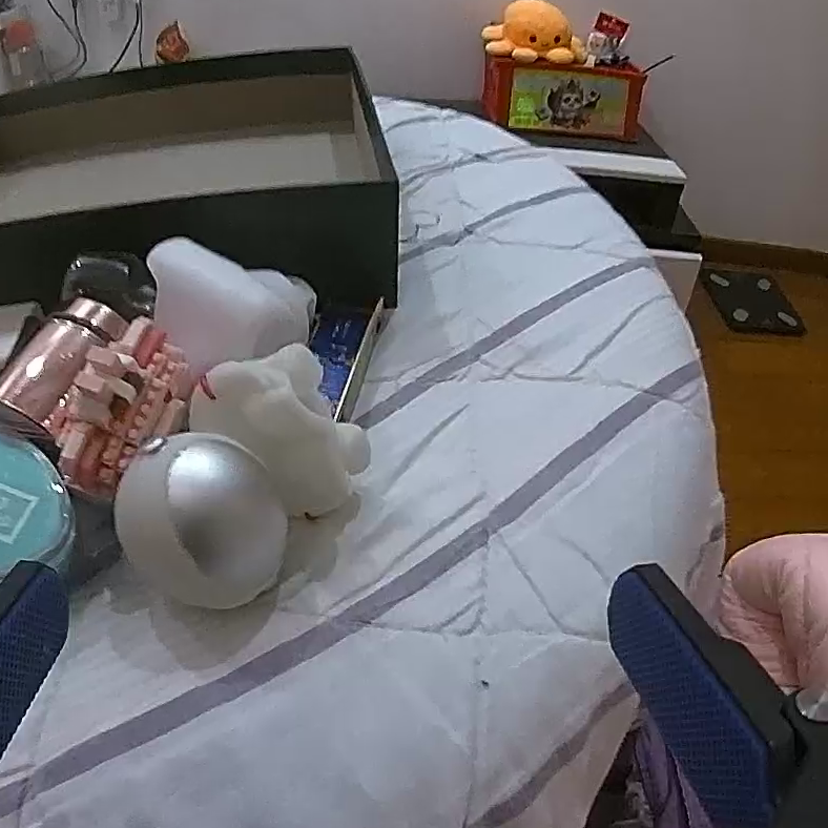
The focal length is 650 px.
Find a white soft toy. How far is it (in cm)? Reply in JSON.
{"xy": [267, 404], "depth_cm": 16.4}
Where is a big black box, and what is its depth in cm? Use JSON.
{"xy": [261, 158], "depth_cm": 38.9}
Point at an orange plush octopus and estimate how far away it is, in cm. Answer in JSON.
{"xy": [535, 29], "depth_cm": 108.8}
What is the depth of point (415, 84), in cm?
138.6
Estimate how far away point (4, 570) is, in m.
0.148
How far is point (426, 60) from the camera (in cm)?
134.3
